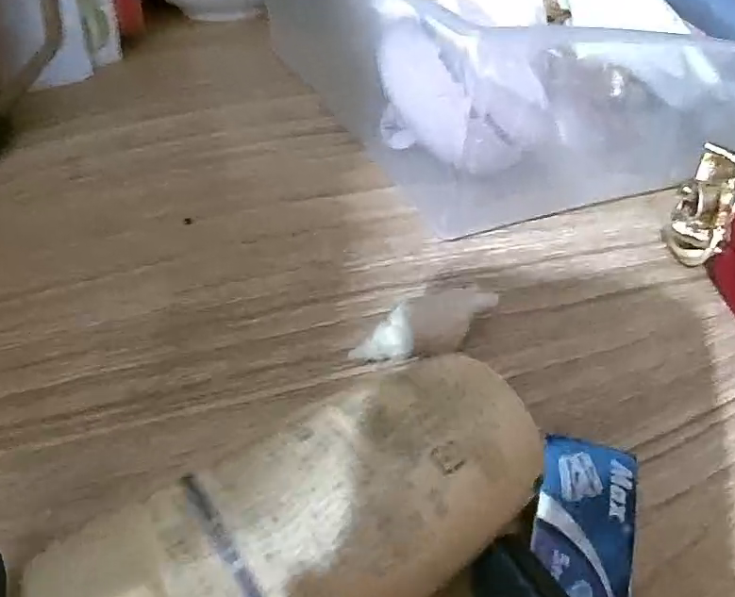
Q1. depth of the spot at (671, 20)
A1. 8.7 inches.

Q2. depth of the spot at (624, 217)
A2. 8.1 inches.

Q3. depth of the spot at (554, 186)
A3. 7.3 inches.

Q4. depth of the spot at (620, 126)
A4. 6.9 inches.

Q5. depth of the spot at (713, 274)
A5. 7.6 inches.

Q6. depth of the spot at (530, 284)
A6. 6.9 inches.

